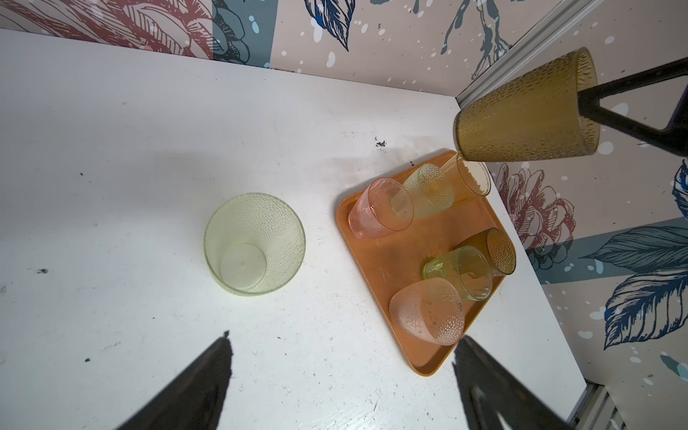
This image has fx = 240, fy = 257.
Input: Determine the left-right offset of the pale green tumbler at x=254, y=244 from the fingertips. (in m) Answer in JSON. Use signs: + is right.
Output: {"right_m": -0.11}
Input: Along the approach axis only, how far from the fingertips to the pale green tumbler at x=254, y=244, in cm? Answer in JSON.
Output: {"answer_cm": 19}
